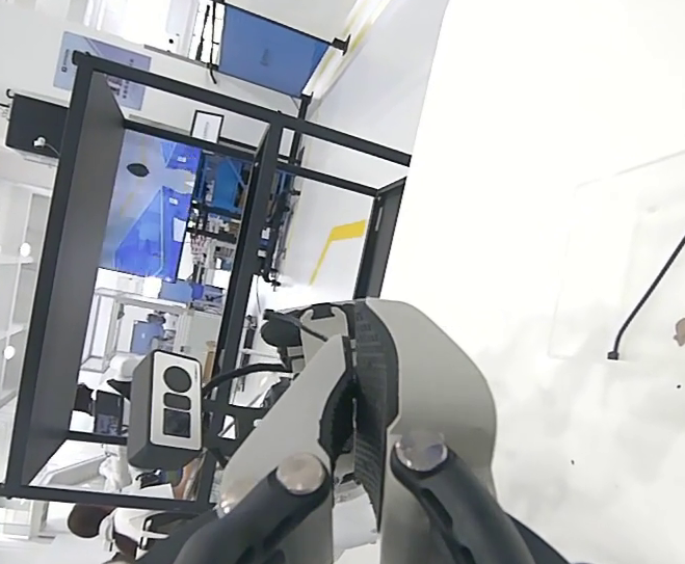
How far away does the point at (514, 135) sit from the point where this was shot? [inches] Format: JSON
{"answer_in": 16.0}
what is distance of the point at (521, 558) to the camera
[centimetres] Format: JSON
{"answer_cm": 6.7}
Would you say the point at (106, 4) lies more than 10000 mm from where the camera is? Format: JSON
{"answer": false}
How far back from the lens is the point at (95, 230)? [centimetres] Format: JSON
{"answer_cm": 107.6}
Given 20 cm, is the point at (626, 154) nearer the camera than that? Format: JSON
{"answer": false}
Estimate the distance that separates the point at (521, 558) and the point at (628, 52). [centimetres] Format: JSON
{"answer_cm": 32.9}
